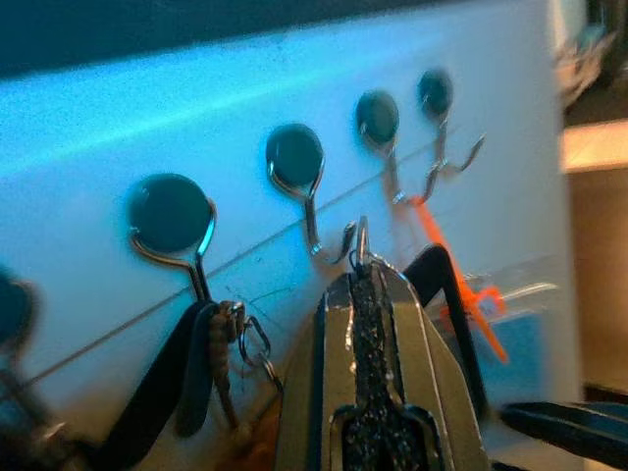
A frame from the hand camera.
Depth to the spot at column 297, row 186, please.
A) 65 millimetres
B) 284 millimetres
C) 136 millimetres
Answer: C
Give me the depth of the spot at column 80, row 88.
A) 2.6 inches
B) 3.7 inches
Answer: B
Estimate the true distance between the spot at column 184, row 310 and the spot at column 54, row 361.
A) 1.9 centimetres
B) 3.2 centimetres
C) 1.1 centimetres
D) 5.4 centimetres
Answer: B
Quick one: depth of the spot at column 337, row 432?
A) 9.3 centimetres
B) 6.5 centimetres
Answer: B
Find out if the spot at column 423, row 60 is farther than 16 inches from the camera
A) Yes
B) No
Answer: B
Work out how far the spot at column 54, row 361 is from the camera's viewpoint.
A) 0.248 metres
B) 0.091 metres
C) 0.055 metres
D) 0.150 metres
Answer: B
